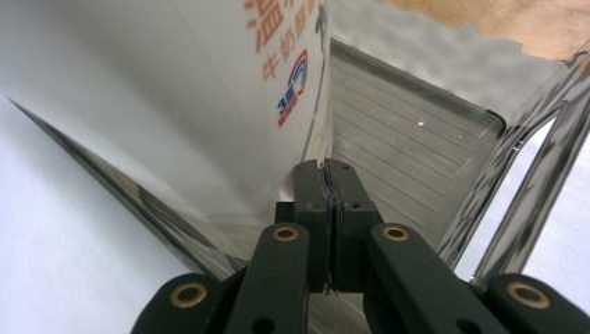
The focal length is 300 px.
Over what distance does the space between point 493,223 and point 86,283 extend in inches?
8.09

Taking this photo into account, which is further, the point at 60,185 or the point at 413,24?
the point at 60,185

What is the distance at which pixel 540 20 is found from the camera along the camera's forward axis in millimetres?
121

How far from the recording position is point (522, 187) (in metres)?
0.091

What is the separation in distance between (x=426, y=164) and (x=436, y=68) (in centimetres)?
5.6

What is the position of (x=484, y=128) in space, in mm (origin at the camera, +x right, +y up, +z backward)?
(105, 21, -165)

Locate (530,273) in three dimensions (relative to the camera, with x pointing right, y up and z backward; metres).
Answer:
(0.106, -0.048, -0.135)

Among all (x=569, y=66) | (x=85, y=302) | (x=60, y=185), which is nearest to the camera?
(x=569, y=66)

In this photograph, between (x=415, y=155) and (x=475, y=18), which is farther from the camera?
(x=415, y=155)

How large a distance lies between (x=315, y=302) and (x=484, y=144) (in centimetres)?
12.2

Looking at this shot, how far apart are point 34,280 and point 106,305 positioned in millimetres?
46

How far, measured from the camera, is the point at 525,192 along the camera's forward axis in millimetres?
87

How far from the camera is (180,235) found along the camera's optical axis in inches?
6.27

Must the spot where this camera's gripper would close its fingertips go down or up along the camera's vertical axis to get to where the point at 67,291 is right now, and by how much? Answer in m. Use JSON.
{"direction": "down", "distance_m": 0.058}

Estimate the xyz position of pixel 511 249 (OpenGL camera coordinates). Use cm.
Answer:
(5.3, -2.0, -7.3)

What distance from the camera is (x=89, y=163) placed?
18.5 cm

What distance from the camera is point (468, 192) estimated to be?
0.153 metres

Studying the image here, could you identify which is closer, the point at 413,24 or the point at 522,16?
the point at 522,16

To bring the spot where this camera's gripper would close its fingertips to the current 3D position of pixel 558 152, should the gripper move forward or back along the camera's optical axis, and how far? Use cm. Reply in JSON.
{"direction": "back", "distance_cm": 2.9}

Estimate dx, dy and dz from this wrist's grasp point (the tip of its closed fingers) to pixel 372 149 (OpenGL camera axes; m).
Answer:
(0.034, 0.016, -0.055)

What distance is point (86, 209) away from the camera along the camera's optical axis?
17.2 centimetres

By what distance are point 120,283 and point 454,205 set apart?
0.568 feet

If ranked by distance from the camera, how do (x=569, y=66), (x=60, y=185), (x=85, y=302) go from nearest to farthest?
(x=569, y=66), (x=85, y=302), (x=60, y=185)

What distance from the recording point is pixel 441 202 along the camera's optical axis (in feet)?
0.498

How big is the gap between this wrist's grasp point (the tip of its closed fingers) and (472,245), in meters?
0.086

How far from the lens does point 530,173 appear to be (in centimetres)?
9.1

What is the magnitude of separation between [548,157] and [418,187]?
0.235 ft
